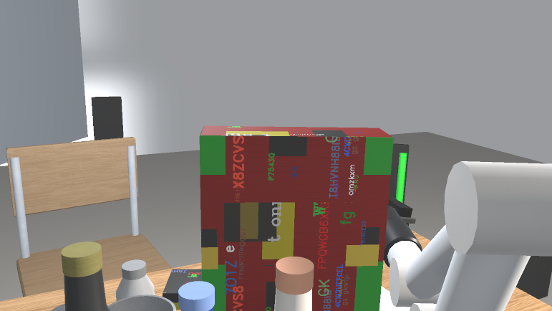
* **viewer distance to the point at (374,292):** 0.509 meters.
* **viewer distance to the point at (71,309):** 0.386 meters.
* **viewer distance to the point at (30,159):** 1.618 meters.
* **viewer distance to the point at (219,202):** 0.471 meters.
